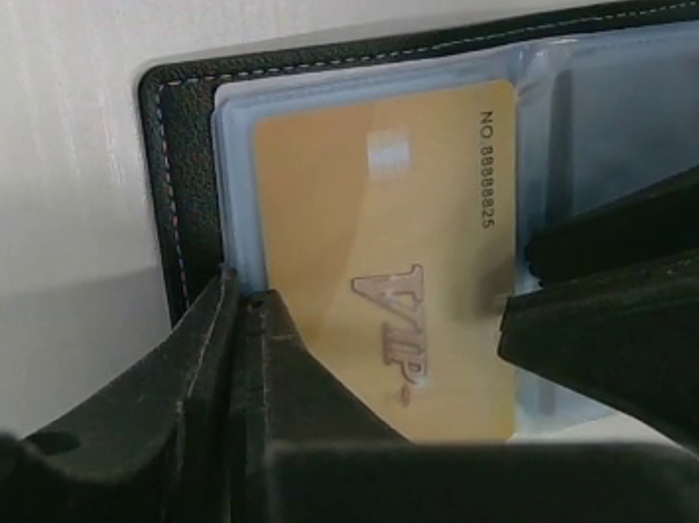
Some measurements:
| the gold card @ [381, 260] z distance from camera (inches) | 6.1 |
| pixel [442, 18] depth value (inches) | 6.1 |
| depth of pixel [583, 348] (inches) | 5.8 |
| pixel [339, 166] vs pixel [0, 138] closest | pixel [0, 138] |
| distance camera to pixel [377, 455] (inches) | 1.3 |
